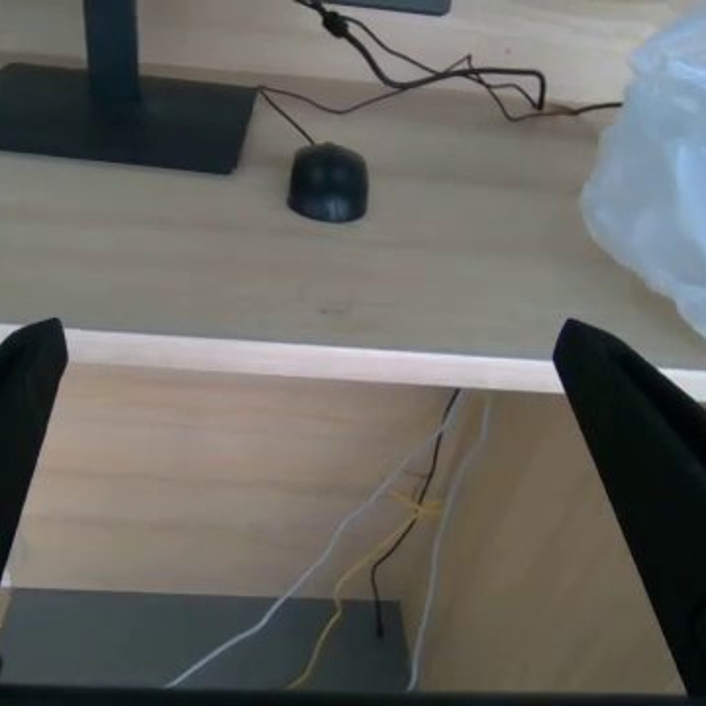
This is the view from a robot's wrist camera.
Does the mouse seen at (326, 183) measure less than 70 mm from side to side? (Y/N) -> Y
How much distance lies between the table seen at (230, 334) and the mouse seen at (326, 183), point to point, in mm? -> 163 mm
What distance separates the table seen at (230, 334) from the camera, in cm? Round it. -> 27 cm
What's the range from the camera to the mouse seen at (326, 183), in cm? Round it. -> 39 cm
